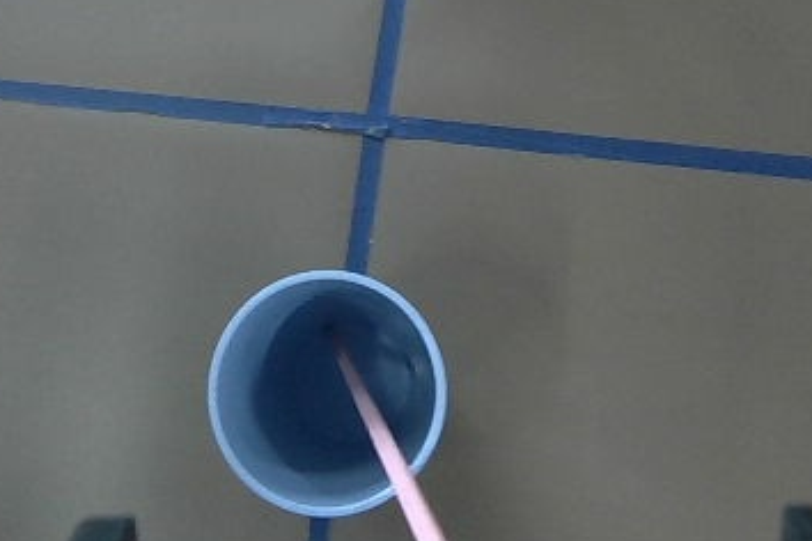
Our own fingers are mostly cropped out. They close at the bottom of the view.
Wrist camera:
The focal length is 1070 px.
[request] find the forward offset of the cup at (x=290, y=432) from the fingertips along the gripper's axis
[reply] 25.8cm
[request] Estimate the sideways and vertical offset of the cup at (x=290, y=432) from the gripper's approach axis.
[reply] left: 4.6cm and down: 8.3cm
